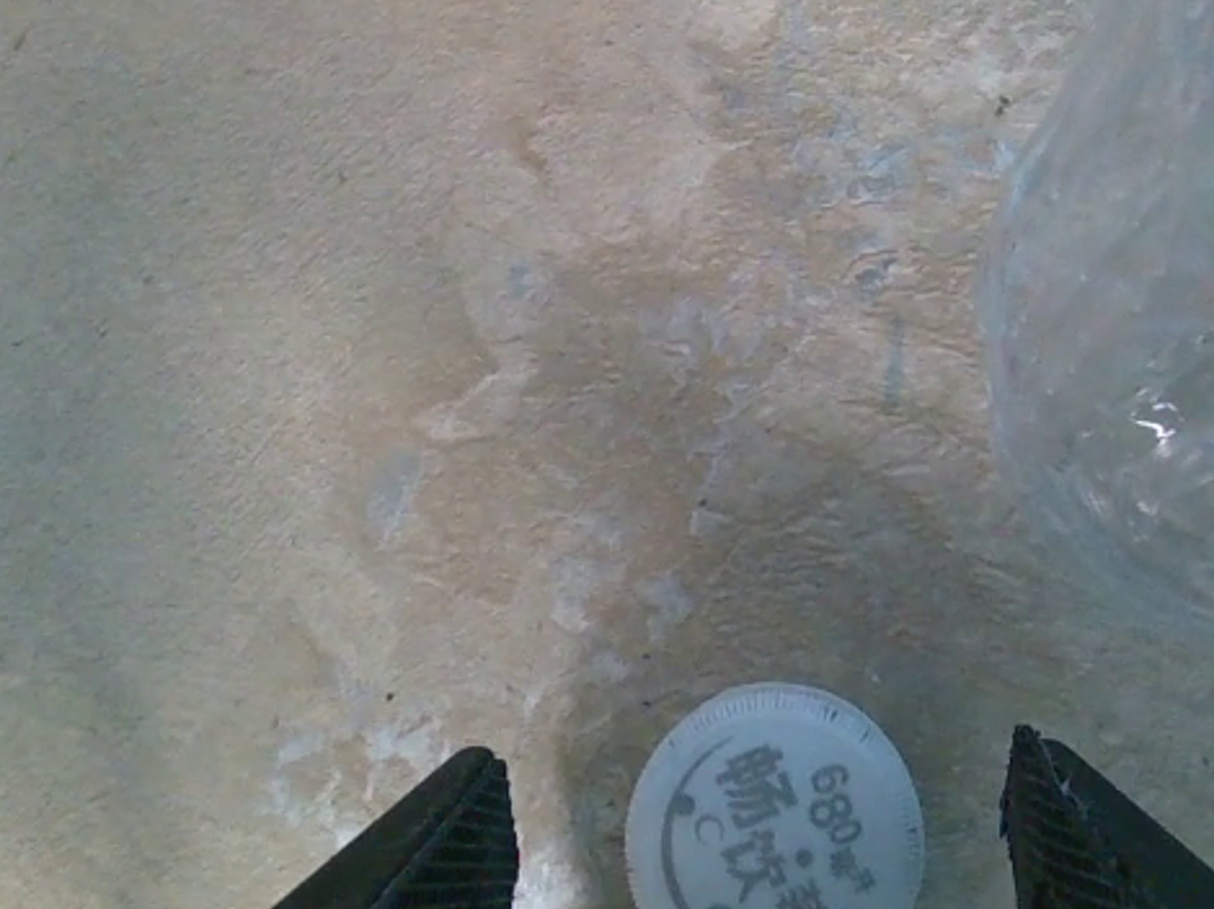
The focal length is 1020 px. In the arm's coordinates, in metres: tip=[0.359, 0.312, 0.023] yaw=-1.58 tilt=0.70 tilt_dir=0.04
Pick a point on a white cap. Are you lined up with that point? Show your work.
White cap: at (773, 843)
Where the gripper would land if lowered vertically: (760, 798)
Offset right in the image: about 0.002 m
Offset up in the image: about -0.003 m
Image right, in the arm's axes = (cos(yaw), sin(yaw)) = (cos(-1.58), sin(-1.58)) = (-0.009, -1.000)
Image up, in the arm's axes = (-sin(yaw), cos(yaw)) = (1.000, -0.009)
Move = offset right * image right + offset up * image up = 0.002 * (-0.009, -1.000) + (-0.003) * (1.000, -0.009) = (-0.003, -0.002) m
Target = tip + move = (0.359, 0.312) + (-0.003, -0.002) = (0.356, 0.310) m
Distance to move = sqrt((-0.003)^2 + (-0.002)^2) = 0.004 m
Lined up (within 0.02 m)? 0.004 < 0.02, so yes
